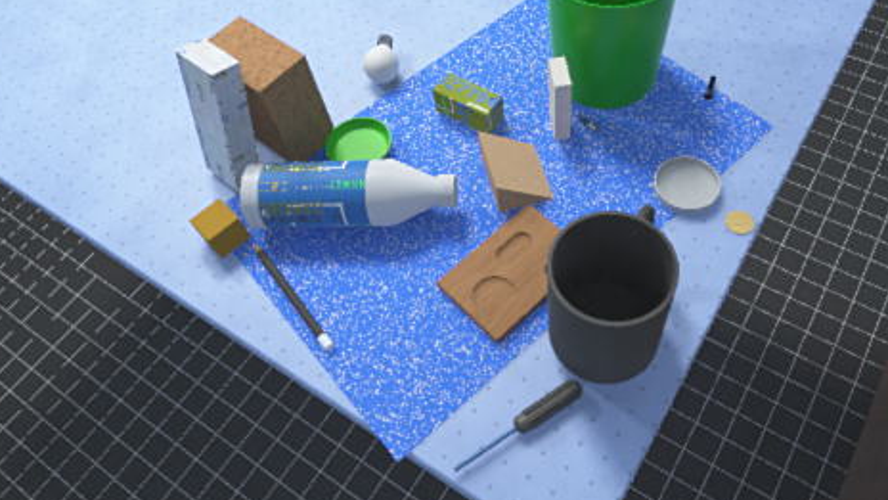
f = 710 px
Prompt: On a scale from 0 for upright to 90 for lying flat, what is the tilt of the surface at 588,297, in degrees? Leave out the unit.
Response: 89

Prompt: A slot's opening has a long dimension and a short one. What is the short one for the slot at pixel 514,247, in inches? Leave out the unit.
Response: 0.7

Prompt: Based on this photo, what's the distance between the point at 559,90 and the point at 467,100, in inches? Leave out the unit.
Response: 3.9

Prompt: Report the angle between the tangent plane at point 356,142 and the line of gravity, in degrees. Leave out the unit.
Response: 90

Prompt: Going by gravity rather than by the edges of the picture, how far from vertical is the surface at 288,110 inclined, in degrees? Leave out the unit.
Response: 0

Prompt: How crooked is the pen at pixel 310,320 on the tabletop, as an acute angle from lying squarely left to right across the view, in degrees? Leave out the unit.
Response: 53

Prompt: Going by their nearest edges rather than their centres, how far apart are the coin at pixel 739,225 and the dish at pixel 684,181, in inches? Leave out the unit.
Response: 0.6

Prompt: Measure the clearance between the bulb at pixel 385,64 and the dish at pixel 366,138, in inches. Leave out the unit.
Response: 1.9

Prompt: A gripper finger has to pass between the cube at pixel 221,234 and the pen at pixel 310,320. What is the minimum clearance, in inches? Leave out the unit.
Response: 0.4

